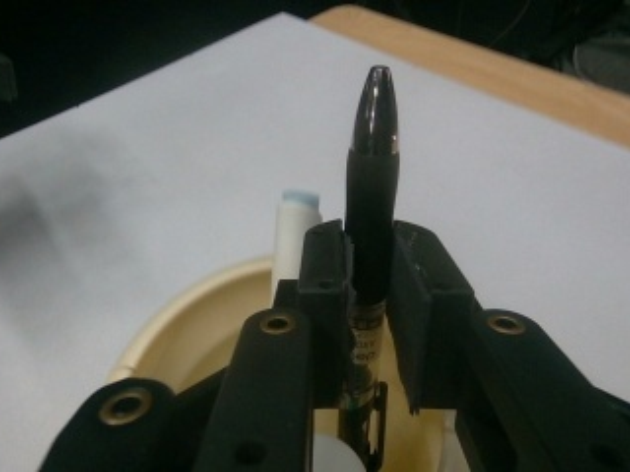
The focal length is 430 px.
From where this photo was taken, how far away is the spot at <579, 321>? Tell me briefly.
Looks like 0.208 m.

What distance is the spot at <99, 358> from the camera at? Tell me briefly.
The depth is 0.228 m.

what depth is the spot at <440, 87> at
Tell me briefly.
It's 0.359 m away.

between the spot at <477, 331> and the spot at <566, 305> which is further from camera
Tell me briefly.
The spot at <566, 305> is farther.

I need the actual distance from the spot at <566, 305> to the spot at <477, 331>, not the on-screen one. Tell me briefly.
About 0.179 m.

Is the spot at <107, 297> less than 0.2 m from the camera? Return a boolean.
false

Estimate depth: the spot at <24, 412>. Tell me briefly.
Depth: 0.213 m.

Give the 3D distance separating the spot at <24, 412> and the spot at <579, 321>. Tell me briefly.
Approximately 0.278 m.

